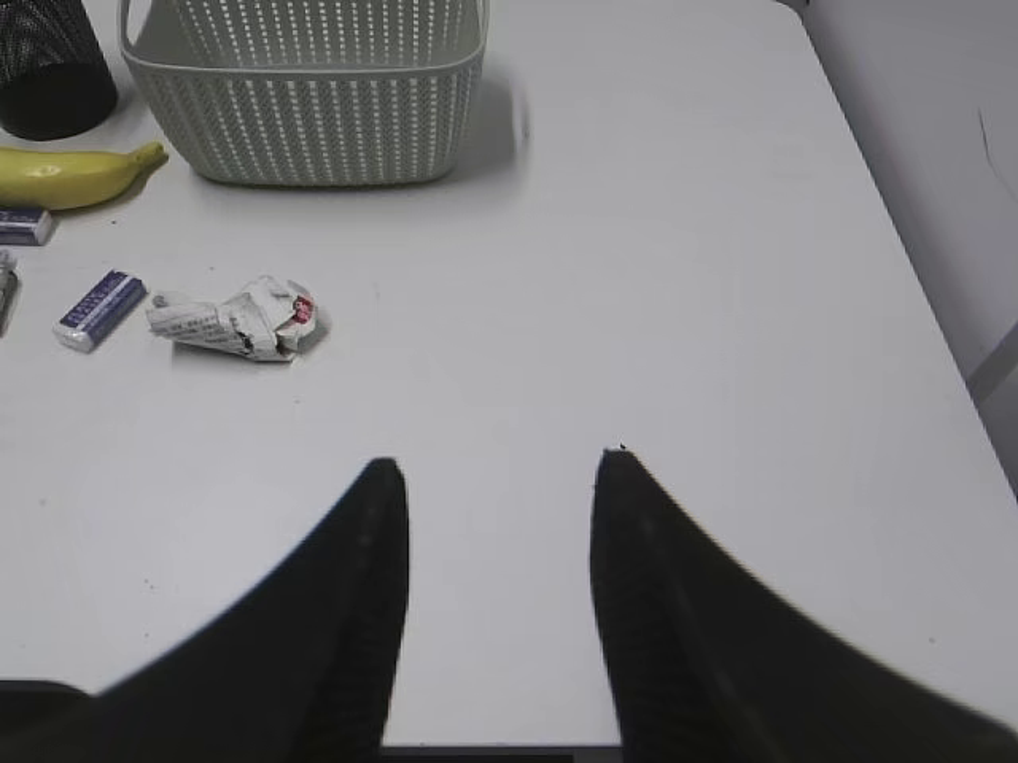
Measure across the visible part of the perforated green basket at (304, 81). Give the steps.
Physical span ≈ 18.7 cm
Opposite edges: (142, 93), (476, 93)
Span in pixels = 476 − 142 = 334 px
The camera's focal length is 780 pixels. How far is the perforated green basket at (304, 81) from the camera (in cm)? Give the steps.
Distance from the camera = focal length × physical span ÷ span in pixels = 780 × 18.7 ÷ 334 = 43.7 cm
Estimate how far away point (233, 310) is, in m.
0.407
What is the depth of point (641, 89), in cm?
58.1
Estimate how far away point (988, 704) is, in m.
0.329
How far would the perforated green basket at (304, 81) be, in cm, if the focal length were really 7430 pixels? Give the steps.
Distance from the camera = focal length × physical span ÷ span in pixels = 7430 × 18.7 ÷ 334 = 416.0 cm
